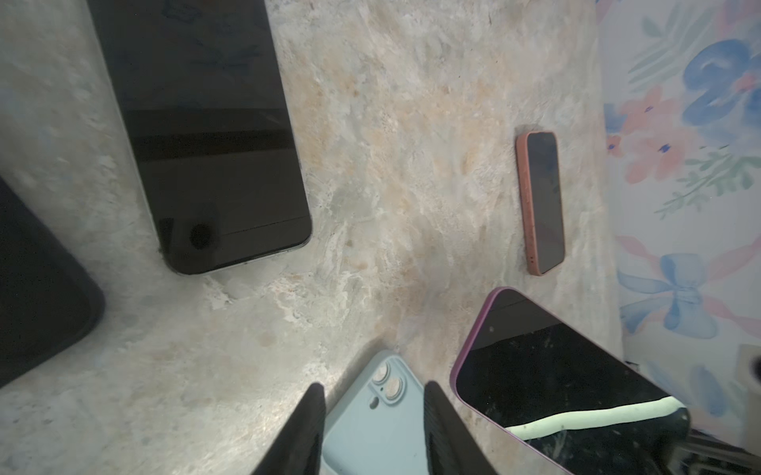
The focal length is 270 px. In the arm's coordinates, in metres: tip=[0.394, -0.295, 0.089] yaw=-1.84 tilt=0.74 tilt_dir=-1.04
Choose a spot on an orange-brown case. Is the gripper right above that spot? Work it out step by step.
Orange-brown case: pixel (521, 142)
Spot straight below the gripper: (302, 340)
Gap right in the picture ≈ 0.232 m
Gap up in the picture ≈ 0.157 m
Picture right, in the arm's axes = (cos(yaw), sin(yaw)) = (cos(-1.84), sin(-1.84)) = (-0.266, -0.964)
Picture up, in the arm's axes = (-sin(yaw), cos(yaw)) = (0.964, -0.266)
Move = gap right × picture right + gap up × picture up = 0.232 × (-0.266, -0.964) + 0.157 × (0.964, -0.266) = (0.090, -0.265) m
Goal = tip + move = (0.394, -0.295) + (0.090, -0.265) = (0.484, -0.560) m
Distance to move = √(0.090² + (-0.265)²) = 0.280 m
Lined up (within 0.02 m)? 0.280 ≥ 0.02, so no
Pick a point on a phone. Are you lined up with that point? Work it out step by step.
Phone: pixel (532, 377)
Spot straight below the gripper: (302, 340)
Gap right in the picture ≈ 0.114 m
Gap up in the picture ≈ -0.022 m
Picture right, in the arm's axes = (cos(yaw), sin(yaw)) = (cos(-1.84), sin(-1.84)) = (-0.266, -0.964)
Picture up, in the arm's axes = (-sin(yaw), cos(yaw)) = (0.964, -0.266)
Move = gap right × picture right + gap up × picture up = 0.114 × (-0.266, -0.964) + (-0.022) × (0.964, -0.266) = (-0.052, -0.104) m
Goal = tip + move = (0.394, -0.295) + (-0.052, -0.104) = (0.342, -0.399) m
Distance to move = √((-0.052)² + (-0.104)²) = 0.116 m
Lined up (within 0.02 m)? 0.116 ≥ 0.02, so no
